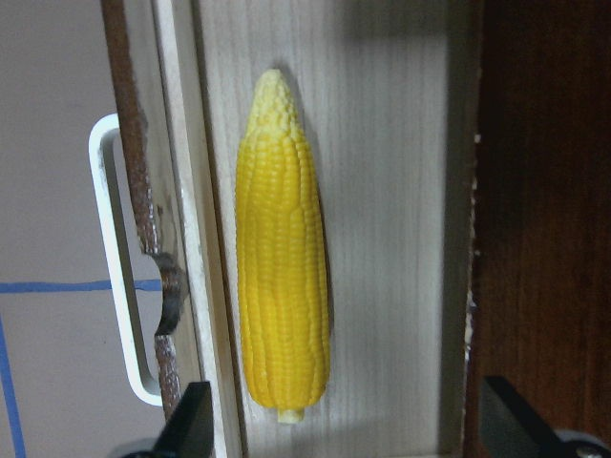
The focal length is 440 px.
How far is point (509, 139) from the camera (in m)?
0.184
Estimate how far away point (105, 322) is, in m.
0.409
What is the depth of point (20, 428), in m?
0.427
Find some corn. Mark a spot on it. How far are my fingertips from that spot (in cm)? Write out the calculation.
Where the fingertips would meet: pixel (342, 389), depth ≈ 16.0 cm
Corn: pixel (281, 243), depth ≈ 20.9 cm
Forward = object depth - fingertip depth = 20.9 - 16.0 = 4.9 cm
Right of the fingertips ≈ -2.5 cm
Down from the fingertips ≈ -5.1 cm
Distance = sqrt(forward^2 + right^2 + down^2) = sqrt(4.9^2 + (-2.5)^2 + (-5.1)^2) = 7.5 cm
